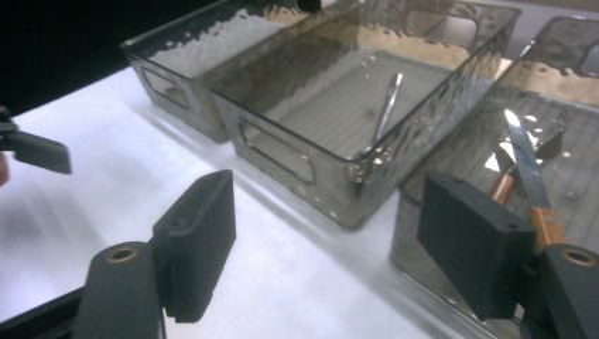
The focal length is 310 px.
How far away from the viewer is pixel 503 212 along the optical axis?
74 millimetres

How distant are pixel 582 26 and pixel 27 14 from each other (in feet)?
2.597

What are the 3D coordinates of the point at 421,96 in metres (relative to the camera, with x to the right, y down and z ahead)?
(0.135, -0.080, 0.337)

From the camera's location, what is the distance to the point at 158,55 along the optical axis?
0.380m

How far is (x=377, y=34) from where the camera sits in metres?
0.402

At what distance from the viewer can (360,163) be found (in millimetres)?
180

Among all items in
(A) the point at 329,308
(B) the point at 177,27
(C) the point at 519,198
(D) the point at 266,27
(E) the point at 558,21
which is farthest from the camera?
(D) the point at 266,27

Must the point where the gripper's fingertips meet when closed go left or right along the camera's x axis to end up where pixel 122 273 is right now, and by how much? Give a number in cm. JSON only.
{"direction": "left", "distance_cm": 4.2}

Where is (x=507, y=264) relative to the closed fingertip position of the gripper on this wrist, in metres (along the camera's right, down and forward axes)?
(0.038, 0.015, -0.044)

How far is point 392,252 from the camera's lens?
0.203 m

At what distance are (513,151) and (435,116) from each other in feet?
0.267

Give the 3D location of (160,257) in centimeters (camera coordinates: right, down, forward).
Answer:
(-3.0, 1.9, 6.6)

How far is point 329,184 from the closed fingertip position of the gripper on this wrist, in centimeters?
9.3

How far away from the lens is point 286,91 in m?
0.326

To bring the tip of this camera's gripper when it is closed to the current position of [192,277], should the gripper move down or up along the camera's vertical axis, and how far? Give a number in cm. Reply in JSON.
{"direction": "down", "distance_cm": 1.7}

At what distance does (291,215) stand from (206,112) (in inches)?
5.18

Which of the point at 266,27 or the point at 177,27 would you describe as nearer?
the point at 177,27

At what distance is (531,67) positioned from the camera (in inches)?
11.51

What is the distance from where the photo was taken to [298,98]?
1.131 ft

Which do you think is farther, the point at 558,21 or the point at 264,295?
the point at 558,21

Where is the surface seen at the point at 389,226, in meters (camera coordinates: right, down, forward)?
(0.068, 0.043, 0.231)

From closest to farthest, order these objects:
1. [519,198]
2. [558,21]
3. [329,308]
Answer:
[329,308], [519,198], [558,21]

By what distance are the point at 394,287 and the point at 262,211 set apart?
0.117 m

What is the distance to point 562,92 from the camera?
299mm

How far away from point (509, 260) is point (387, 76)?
1.109ft

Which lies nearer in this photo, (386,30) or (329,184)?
(329,184)

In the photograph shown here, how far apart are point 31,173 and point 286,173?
0.287 meters
